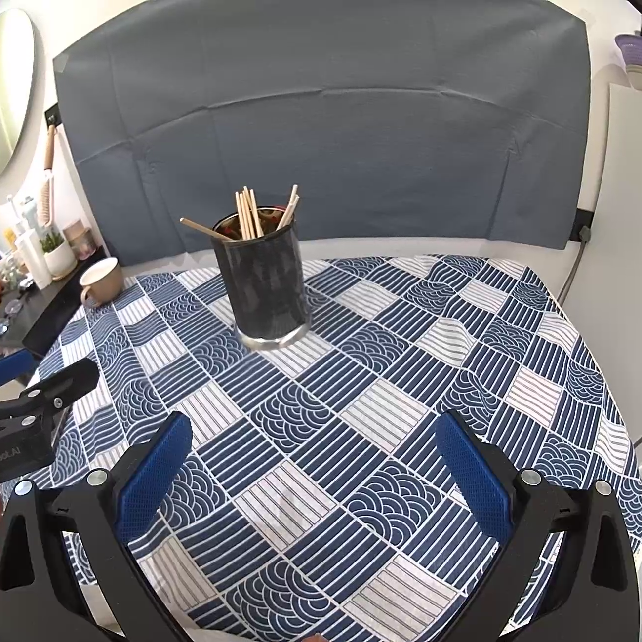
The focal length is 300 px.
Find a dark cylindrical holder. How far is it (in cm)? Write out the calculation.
Pixel: (266, 291)
Edge pixels: (226, 290), (301, 268)
Apparent size = √((301 − 226)² + (290 − 268)²) = 78 px
True size ≈ 9.8 cm
Distance from the camera = focal length × true size / apparent size = 300 × 9.8 / 78 = 37.7 cm
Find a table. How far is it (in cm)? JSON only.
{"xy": [384, 395], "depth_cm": 34.0}
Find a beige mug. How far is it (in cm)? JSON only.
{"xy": [100, 280], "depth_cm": 50.5}
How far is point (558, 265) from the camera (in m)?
0.57
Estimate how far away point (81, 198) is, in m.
0.54
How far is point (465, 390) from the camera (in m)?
0.33
